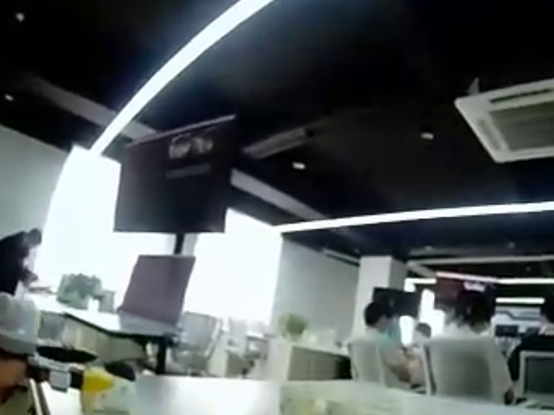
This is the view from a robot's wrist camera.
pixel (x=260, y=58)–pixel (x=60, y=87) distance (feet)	8
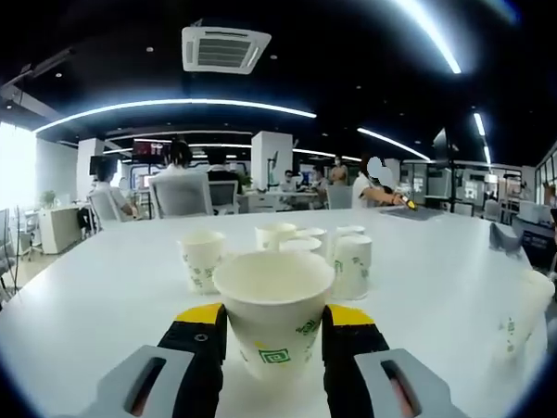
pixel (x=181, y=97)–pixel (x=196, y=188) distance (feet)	10
